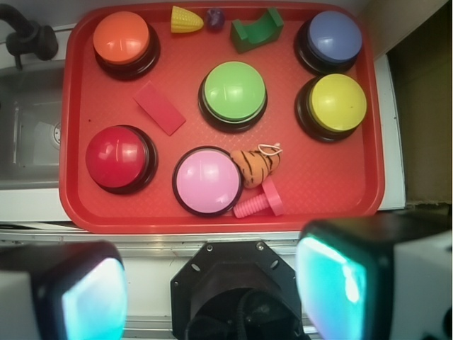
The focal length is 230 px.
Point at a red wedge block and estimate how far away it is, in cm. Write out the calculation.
Position in the image: (158, 107)
Edges: (141, 89), (178, 128)
Apparent span = √((178 − 141)² + (128 − 89)²) = 54 px
True span ≈ 6.4 cm
Distance from the camera = focal length × true span / apparent span = 230 × 6.4 / 54 = 27.3 cm
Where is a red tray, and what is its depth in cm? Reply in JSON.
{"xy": [340, 191], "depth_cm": 29.1}
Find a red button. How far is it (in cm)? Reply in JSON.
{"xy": [118, 156], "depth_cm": 26.1}
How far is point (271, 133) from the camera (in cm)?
29.6
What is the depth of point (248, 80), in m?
0.268
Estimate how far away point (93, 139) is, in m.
0.266
